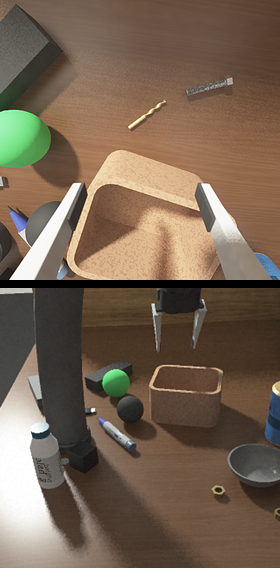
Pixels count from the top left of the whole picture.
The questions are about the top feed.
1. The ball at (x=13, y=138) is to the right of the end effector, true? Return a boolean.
False
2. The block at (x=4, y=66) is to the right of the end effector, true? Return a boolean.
False
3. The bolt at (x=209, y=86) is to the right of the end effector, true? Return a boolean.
True
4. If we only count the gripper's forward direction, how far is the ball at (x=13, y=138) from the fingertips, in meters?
About 0.057 m along the axis.
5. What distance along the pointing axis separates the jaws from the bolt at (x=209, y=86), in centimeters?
That'd be 12.1 cm.
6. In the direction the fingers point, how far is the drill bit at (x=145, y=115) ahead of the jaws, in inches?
About 4.5 in along the axis.
